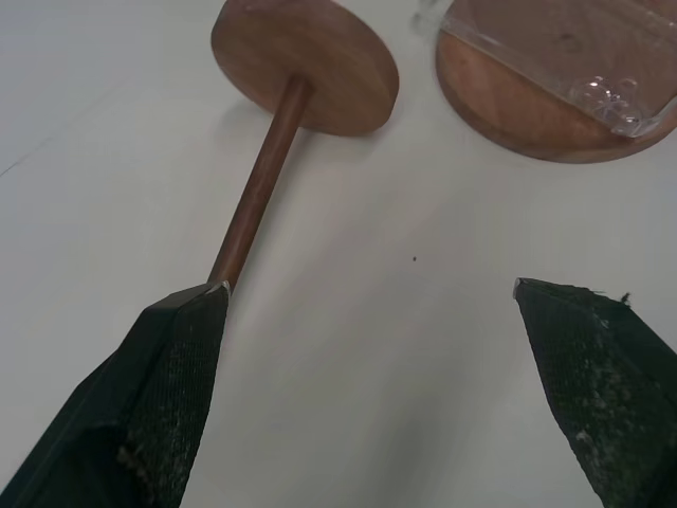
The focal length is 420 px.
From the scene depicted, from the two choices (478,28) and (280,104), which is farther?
(478,28)

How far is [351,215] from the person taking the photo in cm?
21.6

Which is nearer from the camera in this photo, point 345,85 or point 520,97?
point 345,85

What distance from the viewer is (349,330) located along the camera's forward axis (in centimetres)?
19.4

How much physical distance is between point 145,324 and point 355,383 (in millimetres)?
127

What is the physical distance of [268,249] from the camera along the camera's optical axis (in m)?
0.21

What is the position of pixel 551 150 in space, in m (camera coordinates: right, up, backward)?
(0.108, 0.053, -0.210)

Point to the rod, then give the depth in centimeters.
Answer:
[258, 191], 18.3 centimeters

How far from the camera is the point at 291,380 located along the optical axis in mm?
187

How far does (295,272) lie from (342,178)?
0.06 m

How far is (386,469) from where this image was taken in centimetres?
16.7

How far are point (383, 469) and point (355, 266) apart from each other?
9.0 cm

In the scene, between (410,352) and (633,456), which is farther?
(410,352)

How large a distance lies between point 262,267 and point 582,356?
0.16 meters

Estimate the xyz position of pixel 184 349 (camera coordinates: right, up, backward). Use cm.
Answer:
(-2.8, -1.7, -7.5)

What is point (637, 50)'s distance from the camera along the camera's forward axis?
0.22m

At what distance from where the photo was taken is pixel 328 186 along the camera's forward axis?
0.22 meters

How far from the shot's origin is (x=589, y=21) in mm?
234
